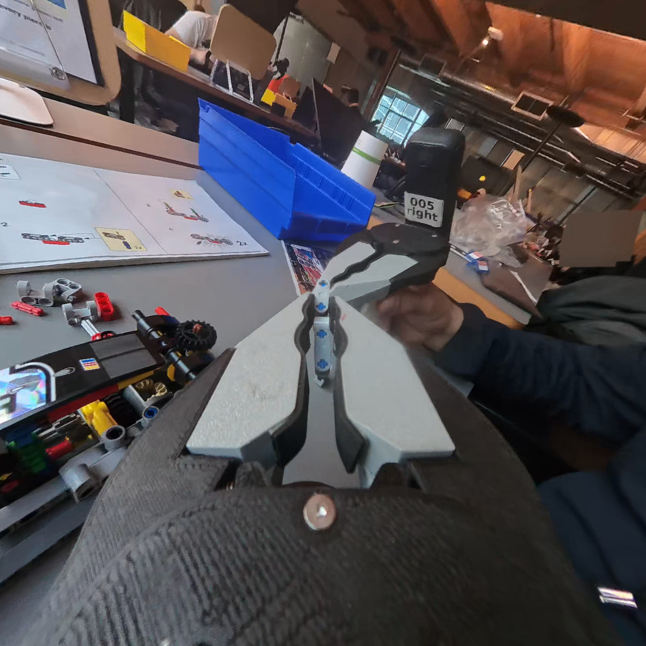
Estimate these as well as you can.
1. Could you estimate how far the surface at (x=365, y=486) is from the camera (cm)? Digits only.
17.6
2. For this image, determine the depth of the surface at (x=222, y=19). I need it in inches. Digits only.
53.1
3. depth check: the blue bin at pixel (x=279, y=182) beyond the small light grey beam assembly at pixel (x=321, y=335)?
Yes
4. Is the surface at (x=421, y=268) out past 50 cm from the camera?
No
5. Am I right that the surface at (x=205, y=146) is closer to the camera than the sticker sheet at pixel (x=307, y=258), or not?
No
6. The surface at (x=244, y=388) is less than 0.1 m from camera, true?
Yes
